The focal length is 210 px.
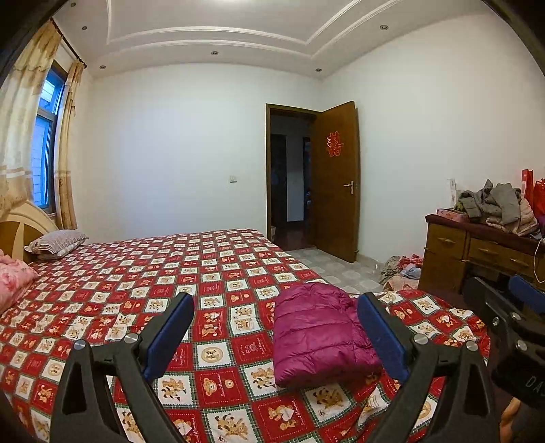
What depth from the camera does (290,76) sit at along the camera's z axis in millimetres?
2309

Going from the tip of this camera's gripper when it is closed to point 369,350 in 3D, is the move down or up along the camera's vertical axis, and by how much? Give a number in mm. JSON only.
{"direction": "down", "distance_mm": 173}

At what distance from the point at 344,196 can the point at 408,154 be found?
96.1 centimetres

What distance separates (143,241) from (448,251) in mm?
1975

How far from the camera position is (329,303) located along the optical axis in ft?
1.517

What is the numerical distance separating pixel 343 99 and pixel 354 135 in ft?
1.969

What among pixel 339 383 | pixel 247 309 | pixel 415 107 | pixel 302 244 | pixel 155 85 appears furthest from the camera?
pixel 302 244

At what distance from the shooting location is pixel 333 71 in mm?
2168

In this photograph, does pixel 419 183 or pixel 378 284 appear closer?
pixel 419 183

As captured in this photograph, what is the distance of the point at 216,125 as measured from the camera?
2112 mm

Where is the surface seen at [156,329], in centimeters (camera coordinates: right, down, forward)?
(-5.3, 4.3, 7.8)

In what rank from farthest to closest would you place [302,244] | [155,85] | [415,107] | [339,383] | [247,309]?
[302,244], [155,85], [415,107], [247,309], [339,383]

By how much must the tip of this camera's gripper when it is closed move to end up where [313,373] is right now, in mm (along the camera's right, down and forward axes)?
(65, 198, 165)

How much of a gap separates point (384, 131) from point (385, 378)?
2.091 meters

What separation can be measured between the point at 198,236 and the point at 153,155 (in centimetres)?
122.8

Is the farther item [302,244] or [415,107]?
[302,244]

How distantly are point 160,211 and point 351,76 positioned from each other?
8.879 feet

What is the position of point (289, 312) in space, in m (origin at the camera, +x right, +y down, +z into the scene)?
(0.032, 0.175, 0.455)

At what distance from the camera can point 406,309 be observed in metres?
0.485

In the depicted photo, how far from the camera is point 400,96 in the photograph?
1.382 metres

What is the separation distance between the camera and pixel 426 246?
1.036 m

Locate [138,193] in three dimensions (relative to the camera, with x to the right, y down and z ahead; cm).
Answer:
(-145.5, -44.0, 188.6)

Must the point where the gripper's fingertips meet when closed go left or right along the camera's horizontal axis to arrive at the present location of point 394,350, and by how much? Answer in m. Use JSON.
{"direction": "right", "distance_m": 0.050}

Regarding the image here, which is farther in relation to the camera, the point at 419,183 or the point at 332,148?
the point at 332,148

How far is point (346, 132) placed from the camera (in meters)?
2.114

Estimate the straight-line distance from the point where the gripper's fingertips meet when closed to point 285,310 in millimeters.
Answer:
363

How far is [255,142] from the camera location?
2.337 m
